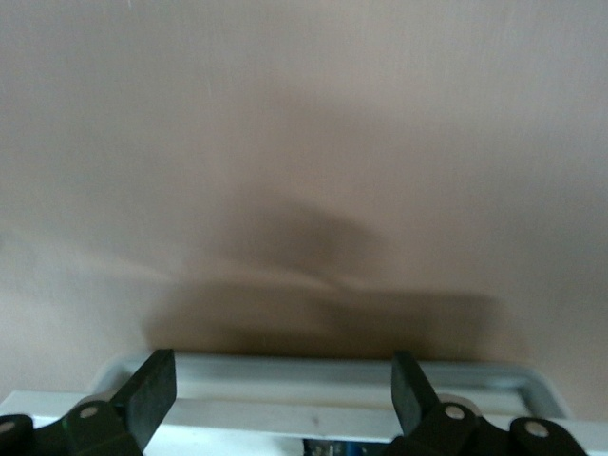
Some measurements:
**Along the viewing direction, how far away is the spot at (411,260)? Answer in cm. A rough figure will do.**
20 cm

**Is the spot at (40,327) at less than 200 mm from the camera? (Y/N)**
N

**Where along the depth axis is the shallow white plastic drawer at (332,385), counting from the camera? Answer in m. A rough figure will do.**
0.23 m

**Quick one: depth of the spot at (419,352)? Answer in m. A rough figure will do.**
0.23 m

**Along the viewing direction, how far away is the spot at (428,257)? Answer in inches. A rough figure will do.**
8 in

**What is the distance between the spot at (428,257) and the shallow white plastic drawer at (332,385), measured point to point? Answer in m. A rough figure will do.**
0.10 m

